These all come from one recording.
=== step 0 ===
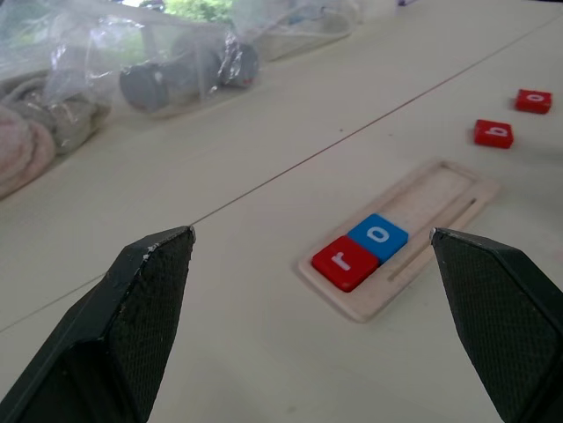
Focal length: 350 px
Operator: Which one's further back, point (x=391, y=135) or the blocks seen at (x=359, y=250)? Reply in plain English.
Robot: That's point (x=391, y=135).
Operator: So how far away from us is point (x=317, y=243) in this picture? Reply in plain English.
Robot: It's roughly 0.227 m from the lens.
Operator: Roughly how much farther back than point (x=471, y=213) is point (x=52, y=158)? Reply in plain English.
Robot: 0.071 m behind.
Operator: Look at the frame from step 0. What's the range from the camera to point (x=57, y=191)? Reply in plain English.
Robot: Estimated at 0.291 m.
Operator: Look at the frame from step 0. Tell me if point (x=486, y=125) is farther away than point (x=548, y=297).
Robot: yes
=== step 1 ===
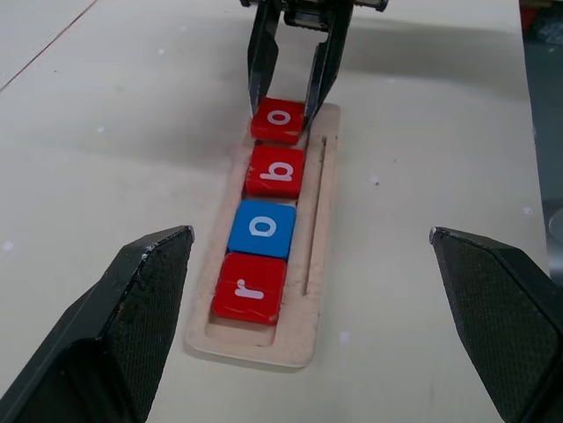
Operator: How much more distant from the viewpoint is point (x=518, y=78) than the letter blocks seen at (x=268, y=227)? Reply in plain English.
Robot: 0.072 m farther.
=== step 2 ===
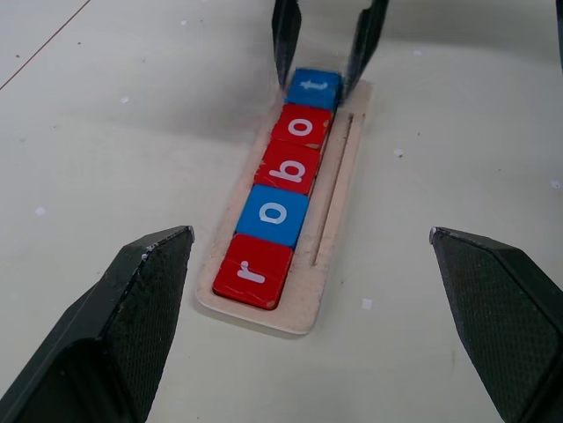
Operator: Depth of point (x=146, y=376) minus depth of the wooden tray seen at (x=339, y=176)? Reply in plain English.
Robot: My estimate is -0.123 m.
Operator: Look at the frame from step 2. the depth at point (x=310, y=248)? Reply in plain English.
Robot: Its depth is about 0.172 m.
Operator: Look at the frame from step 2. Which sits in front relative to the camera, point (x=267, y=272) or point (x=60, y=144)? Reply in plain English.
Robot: Point (x=267, y=272) is closer to the camera.
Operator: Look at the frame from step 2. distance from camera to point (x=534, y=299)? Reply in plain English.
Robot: 0.063 m from the camera.
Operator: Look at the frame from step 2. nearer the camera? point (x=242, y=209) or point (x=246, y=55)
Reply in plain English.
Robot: Point (x=242, y=209), by the look of it.
